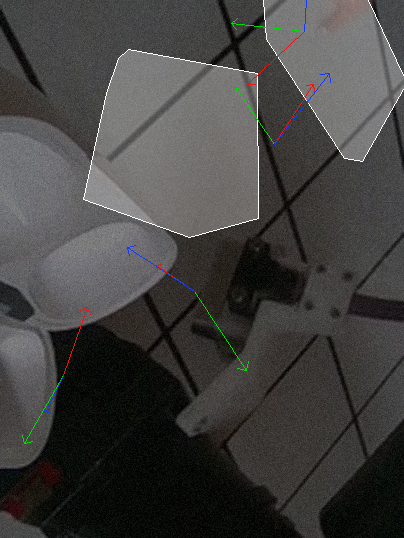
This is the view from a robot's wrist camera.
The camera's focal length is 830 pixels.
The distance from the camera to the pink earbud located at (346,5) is 43.1cm.
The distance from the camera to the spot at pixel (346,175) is 48.6cm.
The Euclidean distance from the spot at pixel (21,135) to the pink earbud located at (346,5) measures 38.6cm.
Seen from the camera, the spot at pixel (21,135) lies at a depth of 7.4cm.
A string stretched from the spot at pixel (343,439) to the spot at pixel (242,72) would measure 29.3cm.
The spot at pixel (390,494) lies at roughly 22.8cm from the camera.
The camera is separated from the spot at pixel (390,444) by 23.7cm.
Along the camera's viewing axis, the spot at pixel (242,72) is 40.0cm out.
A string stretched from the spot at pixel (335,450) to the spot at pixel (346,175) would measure 20.2cm.
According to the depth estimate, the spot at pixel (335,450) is 57.9cm from the camera.
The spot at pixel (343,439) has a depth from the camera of 58.5cm.
